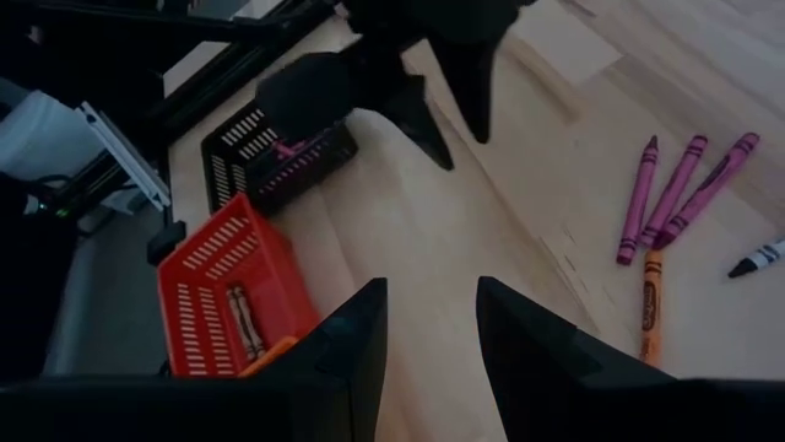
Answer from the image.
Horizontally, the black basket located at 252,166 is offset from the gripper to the left.
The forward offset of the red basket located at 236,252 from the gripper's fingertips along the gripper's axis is 25.5 centimetres.
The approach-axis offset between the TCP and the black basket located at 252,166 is 34.4 centimetres.
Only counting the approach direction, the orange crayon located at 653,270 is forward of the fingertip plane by 11.6 centimetres.
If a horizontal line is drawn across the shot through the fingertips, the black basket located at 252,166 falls above it.
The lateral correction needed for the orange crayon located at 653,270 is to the right.
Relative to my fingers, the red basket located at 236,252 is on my left.
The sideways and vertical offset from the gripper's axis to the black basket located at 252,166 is 17.0 centimetres left and 4.2 centimetres down.
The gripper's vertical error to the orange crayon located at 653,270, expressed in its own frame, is 5.4 centimetres down.
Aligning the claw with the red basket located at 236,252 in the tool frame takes 16.4 centimetres left and 10.6 centimetres down.
